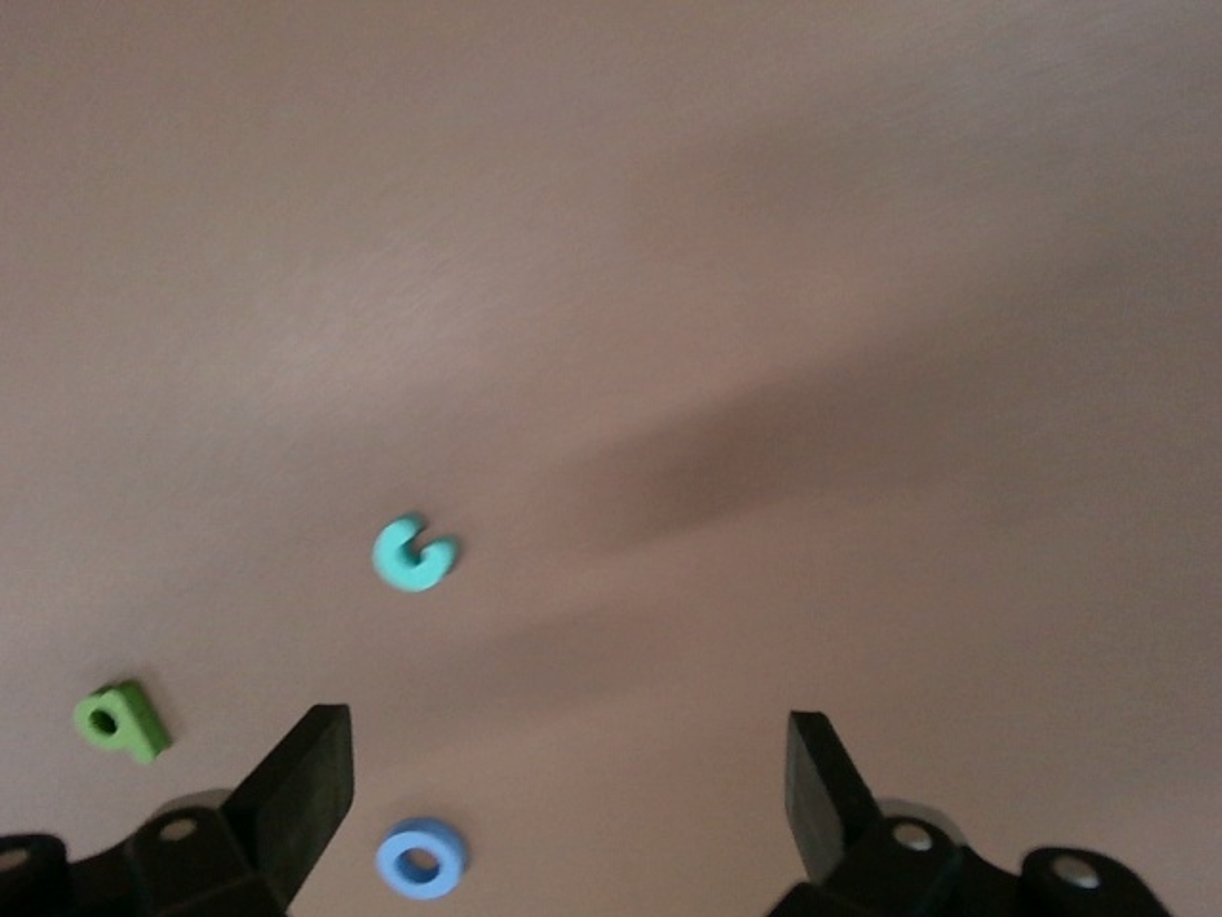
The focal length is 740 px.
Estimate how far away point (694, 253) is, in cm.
23.1
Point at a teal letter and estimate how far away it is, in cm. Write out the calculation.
Pixel: (411, 554)
Edge pixels: (381, 533), (444, 577)
Size in the image = sqrt((444 - 381)^2 + (577 - 533)^2) = 77 px
Actual size: about 2.7 cm
Distance = focal length * actual size / size in the image = 740 * 2.7 / 77 = 25.9 cm
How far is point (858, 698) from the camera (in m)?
0.266
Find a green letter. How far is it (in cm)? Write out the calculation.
Pixel: (121, 719)
Edge pixels: (99, 690), (144, 764)
Size in the image = sqrt((144 - 99)^2 + (764 - 690)^2) = 87 px
Actual size: about 3.4 cm
Distance = focal length * actual size / size in the image = 740 * 3.4 / 87 = 28.9 cm
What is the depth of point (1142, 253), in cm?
22.1
